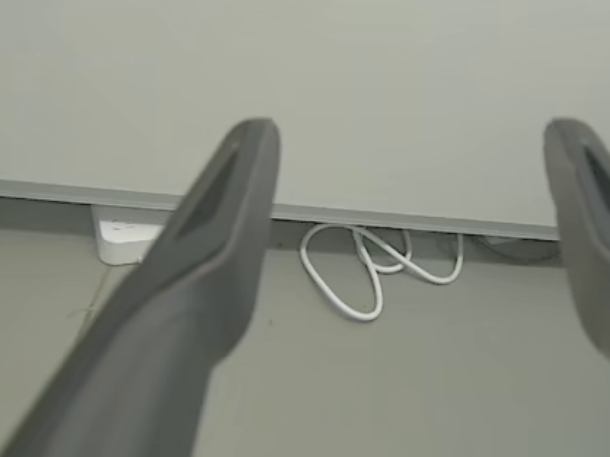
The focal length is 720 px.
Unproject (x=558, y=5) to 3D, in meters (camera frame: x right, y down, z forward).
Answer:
(0.250, -0.219, 0.658)

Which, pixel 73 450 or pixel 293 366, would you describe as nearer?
pixel 73 450

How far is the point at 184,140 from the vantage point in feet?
2.506

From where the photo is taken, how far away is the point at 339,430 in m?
0.706

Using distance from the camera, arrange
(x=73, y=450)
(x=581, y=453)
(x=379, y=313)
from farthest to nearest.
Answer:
(x=379, y=313), (x=581, y=453), (x=73, y=450)

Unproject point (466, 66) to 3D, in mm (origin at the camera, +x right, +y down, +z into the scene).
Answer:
(164, -164, 704)

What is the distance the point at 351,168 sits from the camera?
2.580 ft

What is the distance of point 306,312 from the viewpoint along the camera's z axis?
0.815 metres

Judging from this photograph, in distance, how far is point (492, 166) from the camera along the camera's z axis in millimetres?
786

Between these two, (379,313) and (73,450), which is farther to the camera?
(379,313)

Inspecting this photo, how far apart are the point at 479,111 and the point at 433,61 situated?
82 mm

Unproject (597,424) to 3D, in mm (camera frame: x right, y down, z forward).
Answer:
(298, 201, 734)

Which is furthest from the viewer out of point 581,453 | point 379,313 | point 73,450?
point 379,313

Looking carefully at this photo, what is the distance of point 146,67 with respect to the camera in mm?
710

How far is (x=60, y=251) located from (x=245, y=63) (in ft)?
1.001

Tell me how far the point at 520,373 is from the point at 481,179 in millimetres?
212

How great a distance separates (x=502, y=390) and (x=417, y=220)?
206 mm

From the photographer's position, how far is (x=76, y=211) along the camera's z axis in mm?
896

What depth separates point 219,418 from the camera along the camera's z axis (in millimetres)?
701

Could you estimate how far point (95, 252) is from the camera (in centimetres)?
84.7

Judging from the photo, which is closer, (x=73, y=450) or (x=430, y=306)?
(x=73, y=450)

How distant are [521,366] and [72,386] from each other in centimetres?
76.9
